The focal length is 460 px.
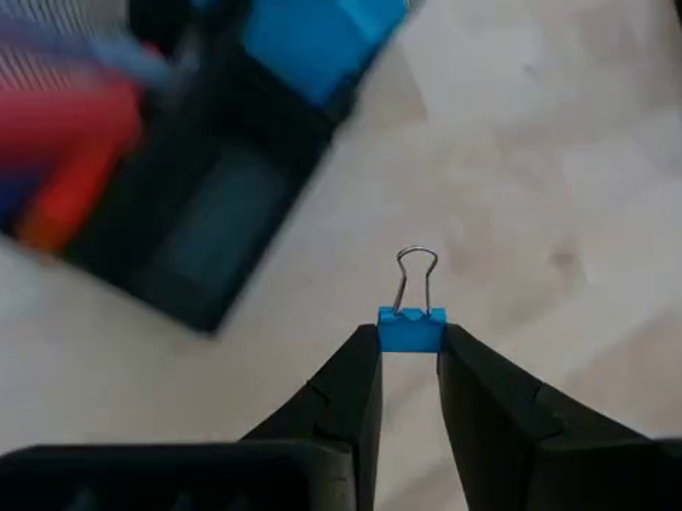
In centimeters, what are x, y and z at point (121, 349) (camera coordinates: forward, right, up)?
(20.3, -9.5, -4.1)

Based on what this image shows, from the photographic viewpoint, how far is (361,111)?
0.844 ft

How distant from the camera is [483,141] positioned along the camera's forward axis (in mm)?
287

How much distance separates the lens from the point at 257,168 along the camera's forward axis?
0.231 m

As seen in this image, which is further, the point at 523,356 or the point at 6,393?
the point at 523,356

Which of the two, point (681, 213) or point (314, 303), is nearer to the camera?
point (314, 303)

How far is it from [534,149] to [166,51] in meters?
0.229

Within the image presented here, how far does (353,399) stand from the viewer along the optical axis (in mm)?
69

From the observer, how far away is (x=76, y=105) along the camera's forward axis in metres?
0.129

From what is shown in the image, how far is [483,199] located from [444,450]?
150mm

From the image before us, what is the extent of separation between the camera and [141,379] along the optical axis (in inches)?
8.03

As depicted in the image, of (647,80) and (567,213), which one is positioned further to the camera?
(647,80)

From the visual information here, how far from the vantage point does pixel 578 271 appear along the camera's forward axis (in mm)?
306

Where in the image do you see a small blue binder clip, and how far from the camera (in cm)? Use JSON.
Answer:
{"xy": [411, 327], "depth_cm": 10.3}

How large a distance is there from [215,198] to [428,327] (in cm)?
15.0

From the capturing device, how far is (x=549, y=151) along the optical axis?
1.007 ft

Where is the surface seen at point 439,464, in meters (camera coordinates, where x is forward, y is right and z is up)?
(0.252, 0.055, -0.117)

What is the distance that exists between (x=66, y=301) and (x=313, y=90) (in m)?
0.146

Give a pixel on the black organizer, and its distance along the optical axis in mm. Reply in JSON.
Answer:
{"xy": [209, 234], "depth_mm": 220}
